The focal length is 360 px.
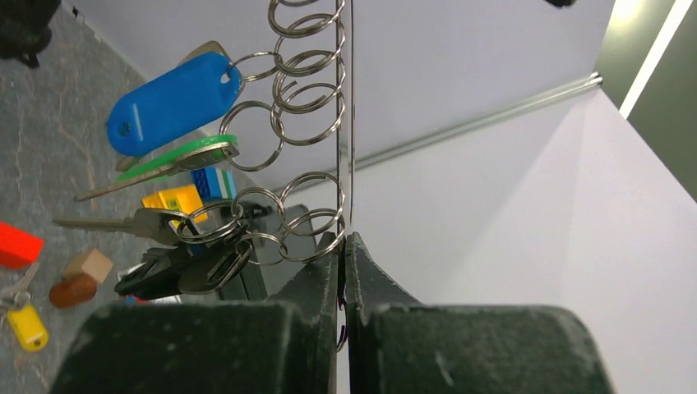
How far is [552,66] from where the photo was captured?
2.840 feet

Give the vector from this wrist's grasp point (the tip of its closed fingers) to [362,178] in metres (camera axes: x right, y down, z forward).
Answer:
(0.046, -0.074, 0.885)

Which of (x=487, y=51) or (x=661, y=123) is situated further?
(x=661, y=123)

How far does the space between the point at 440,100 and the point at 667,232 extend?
562mm

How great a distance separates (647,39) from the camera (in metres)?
2.147

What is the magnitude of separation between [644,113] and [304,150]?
2444mm

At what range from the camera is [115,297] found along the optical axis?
1.436 ft

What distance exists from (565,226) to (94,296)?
879 millimetres

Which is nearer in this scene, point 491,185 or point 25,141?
point 25,141

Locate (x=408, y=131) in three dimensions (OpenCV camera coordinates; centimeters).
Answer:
(17.2, -18.4, 98.1)

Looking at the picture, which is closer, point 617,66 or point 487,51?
point 487,51

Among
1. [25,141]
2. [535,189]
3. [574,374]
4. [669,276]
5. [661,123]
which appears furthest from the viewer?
[661,123]

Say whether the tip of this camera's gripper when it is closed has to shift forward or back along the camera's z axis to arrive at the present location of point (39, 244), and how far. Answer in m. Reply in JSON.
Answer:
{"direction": "forward", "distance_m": 0.199}

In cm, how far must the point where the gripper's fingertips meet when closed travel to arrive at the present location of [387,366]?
11.8

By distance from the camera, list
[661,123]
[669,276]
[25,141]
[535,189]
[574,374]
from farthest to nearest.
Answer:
1. [661,123]
2. [535,189]
3. [669,276]
4. [25,141]
5. [574,374]

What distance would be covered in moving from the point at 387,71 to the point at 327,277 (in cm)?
78.1

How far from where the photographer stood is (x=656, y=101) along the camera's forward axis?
2.205 metres

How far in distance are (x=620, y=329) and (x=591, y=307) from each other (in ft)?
0.189

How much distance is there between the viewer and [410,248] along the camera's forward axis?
0.893 m

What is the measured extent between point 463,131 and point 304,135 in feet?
1.428

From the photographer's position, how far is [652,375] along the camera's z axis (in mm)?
633

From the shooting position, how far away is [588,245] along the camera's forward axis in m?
0.767

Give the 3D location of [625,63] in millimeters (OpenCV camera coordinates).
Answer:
(1797, -870, 2273)

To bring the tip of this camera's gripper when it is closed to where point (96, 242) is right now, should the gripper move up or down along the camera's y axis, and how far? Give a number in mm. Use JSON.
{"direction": "down", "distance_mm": 39}

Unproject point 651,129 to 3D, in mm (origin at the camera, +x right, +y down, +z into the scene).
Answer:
(1956, -443, 2260)

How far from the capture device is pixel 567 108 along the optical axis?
0.925m

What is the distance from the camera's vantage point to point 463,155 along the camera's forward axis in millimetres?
964
